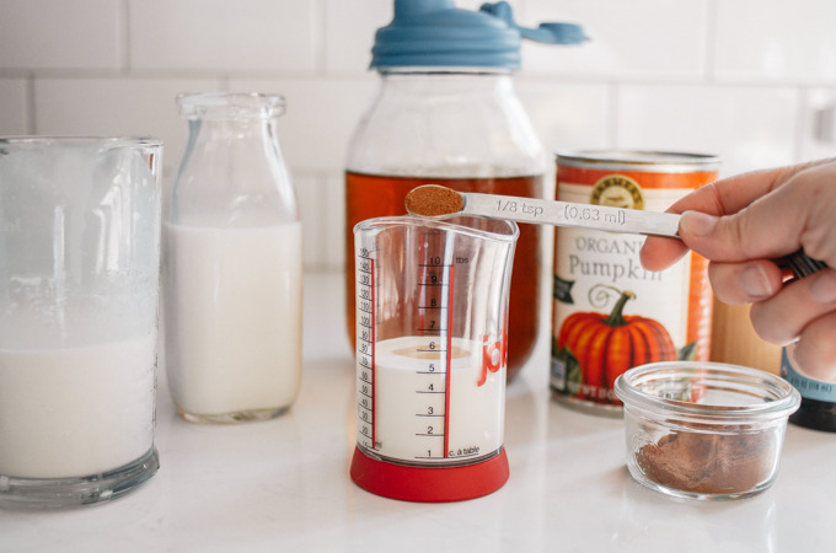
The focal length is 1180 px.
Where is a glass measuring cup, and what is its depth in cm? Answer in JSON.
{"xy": [430, 356], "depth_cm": 42.3}
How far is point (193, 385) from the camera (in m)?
0.50
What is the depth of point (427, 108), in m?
0.54
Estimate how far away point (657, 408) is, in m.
0.44
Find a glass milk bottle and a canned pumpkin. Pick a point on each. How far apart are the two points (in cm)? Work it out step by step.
Glass milk bottle: pixel (231, 266), depth ≈ 48.7 cm
Canned pumpkin: pixel (617, 279), depth ≈ 50.1 cm
Offset in the image plane ≈ 16.2 cm
Depth offset = 50.1 - 48.7 = 1.4 cm
Distance = sqrt(offset in the image plane^2 + depth offset^2) = sqrt(16.2^2 + 1.4^2) = 16.3 cm
